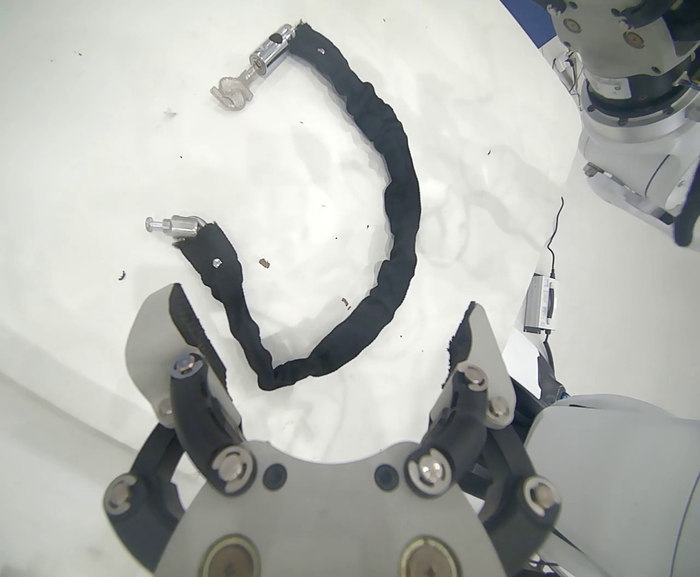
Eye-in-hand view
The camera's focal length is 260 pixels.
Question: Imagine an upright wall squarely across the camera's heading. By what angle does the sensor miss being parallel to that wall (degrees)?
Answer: 66 degrees.

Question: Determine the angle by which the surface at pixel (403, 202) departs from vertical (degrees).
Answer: 63 degrees.

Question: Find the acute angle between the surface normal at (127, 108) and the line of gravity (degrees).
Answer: 0 degrees.

